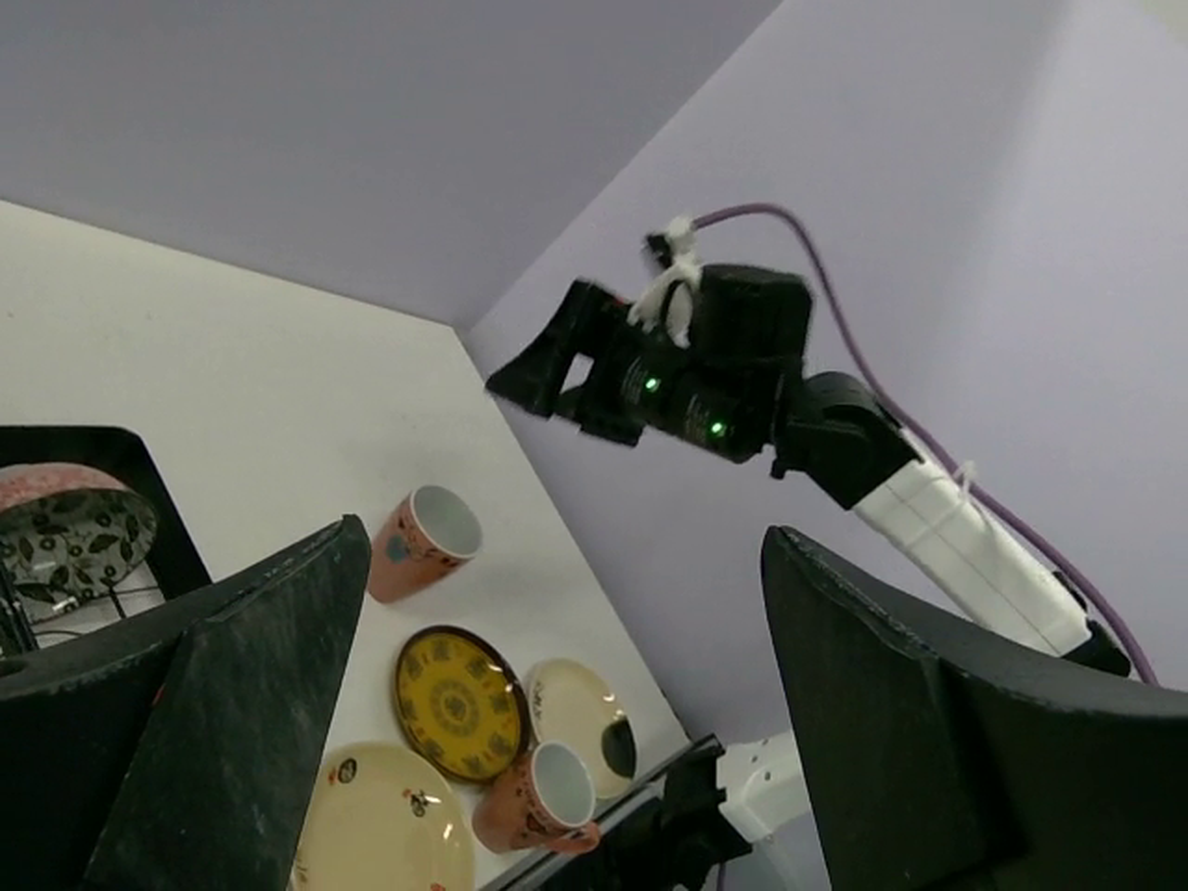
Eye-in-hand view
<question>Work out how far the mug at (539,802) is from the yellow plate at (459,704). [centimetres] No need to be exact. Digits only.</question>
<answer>14</answer>
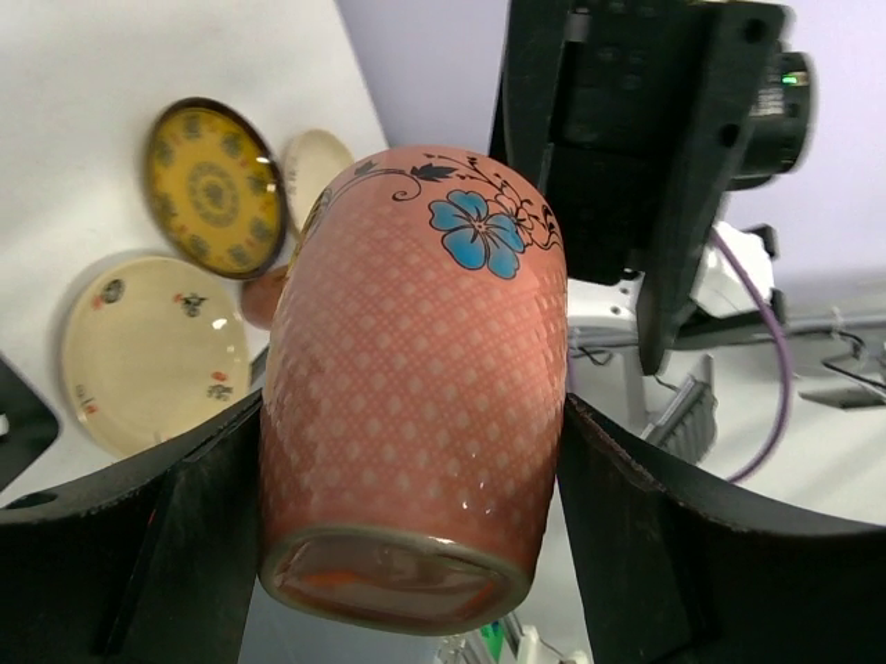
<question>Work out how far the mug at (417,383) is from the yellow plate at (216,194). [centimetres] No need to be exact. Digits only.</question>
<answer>43</answer>
